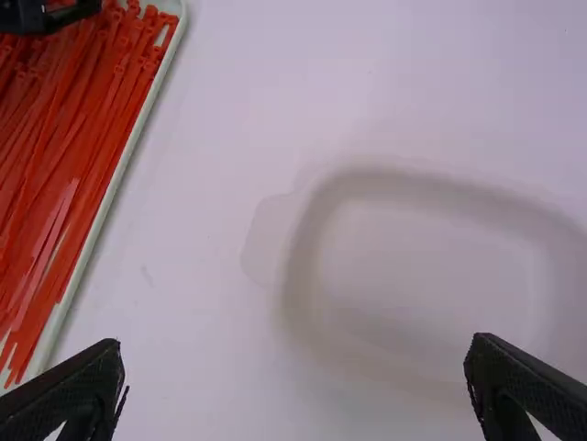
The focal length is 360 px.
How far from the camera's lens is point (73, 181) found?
29.6 centimetres

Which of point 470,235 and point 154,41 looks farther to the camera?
point 154,41

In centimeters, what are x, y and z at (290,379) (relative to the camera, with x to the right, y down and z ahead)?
(-0.3, 10.7, 24.7)

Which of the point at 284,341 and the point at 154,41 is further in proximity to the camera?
the point at 154,41

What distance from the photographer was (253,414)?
0.244 m

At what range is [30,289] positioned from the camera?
0.917ft

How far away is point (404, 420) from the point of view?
0.763 ft

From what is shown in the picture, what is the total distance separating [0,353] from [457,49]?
433mm

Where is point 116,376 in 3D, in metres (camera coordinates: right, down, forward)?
(-0.046, 0.039, 0.092)

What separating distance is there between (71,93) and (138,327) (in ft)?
0.702

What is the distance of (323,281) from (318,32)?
21.6 cm

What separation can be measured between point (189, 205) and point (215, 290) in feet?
0.235

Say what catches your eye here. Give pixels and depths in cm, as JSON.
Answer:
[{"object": "shallow translucent white tub", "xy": [413, 266], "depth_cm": 25.2}]

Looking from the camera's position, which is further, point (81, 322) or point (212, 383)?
point (81, 322)

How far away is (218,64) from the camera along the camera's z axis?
31.6 centimetres

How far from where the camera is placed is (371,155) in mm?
279

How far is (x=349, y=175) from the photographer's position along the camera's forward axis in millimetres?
243

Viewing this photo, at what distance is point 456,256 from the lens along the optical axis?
250mm
